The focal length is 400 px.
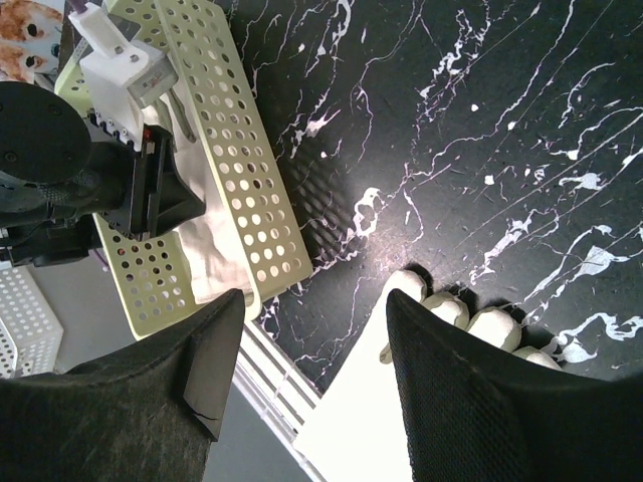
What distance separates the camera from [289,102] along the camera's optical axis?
0.346m

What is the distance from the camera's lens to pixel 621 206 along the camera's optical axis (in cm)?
22.3

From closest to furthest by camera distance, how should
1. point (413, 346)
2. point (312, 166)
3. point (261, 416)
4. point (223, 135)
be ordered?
point (413, 346), point (223, 135), point (312, 166), point (261, 416)

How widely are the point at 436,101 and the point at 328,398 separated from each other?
0.916 ft

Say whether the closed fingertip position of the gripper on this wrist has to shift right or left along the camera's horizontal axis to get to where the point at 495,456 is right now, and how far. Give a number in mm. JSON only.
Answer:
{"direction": "right", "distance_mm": 30}

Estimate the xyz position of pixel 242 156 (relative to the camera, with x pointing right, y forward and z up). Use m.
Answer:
(-0.066, 0.326, 0.074)

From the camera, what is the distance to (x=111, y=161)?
0.985ft

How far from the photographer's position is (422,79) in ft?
0.905

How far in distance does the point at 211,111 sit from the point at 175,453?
283mm

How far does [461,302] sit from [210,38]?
0.985 ft

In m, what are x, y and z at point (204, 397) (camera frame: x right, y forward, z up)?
(-0.029, 0.097, -0.038)

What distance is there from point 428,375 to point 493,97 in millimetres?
220

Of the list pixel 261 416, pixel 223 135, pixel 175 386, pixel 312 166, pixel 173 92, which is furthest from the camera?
pixel 261 416

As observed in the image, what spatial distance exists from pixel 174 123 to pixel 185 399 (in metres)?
0.383

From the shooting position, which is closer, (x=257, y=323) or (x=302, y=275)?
(x=302, y=275)

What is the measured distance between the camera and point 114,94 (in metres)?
0.280

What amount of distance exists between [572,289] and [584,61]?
5.31 inches

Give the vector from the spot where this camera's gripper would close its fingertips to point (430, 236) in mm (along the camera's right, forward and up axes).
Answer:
(83, 144, 26)

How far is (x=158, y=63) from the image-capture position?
0.938 feet

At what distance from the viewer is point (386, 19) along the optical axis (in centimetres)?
28.3

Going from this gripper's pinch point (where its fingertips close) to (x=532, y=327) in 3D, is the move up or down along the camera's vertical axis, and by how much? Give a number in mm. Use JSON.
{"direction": "down", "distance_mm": 36}

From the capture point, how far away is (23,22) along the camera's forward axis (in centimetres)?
56.9

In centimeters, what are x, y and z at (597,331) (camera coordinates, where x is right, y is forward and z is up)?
(17.1, 24.2, -5.4)

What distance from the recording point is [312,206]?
0.352m

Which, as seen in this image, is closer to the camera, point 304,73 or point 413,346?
point 413,346

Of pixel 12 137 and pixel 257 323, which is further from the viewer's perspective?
pixel 257 323

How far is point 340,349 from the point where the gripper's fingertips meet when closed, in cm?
23.0
